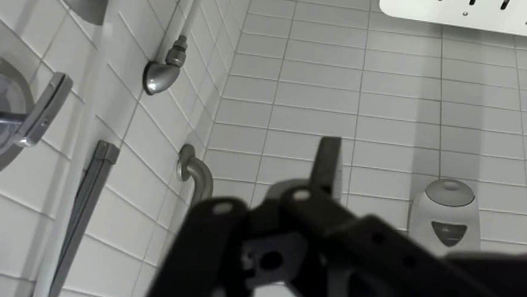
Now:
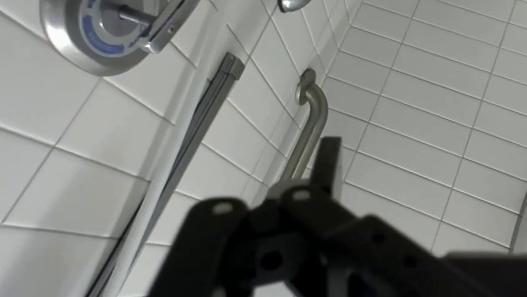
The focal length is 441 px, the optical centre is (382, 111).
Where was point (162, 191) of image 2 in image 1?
[51, 286]
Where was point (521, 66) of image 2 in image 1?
[381, 104]
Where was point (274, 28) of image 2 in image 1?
[144, 111]
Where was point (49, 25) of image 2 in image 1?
out of view
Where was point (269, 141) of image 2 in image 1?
[157, 222]
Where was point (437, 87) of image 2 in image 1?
[313, 137]
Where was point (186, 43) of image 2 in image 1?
[56, 138]
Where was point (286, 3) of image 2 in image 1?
[151, 86]
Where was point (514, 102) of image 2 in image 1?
[381, 135]
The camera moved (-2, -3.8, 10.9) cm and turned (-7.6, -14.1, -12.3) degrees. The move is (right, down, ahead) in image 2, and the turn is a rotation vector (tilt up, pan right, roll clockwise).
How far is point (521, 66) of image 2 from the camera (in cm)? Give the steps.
In image 1: (381, 104)
Lens distortion: small
Without the rotation = (381, 104) rotated by (7.6, 14.1, 12.3) degrees = (500, 56)
Disparity in x = 500 - 521 = -21 px
Pixels from centre = 500 - 382 = 118 px
Depth = (focal length × move right - pixels from centre × move ahead) / disparity = (441 × (-2) - 118 × 10.9) / (-21) = (-882 - 1286.2) / (-21) = -2168.2 / (-21) = 103.2 cm
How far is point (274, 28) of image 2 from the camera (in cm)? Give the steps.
In image 1: (144, 111)
Lens distortion: small
Without the rotation = (144, 111) rotated by (7.6, 14.1, 12.3) degrees = (278, 19)
Disparity in y = 19 - 28 = -9 px, too small to triangulate
Depth ≈ 73.3 cm
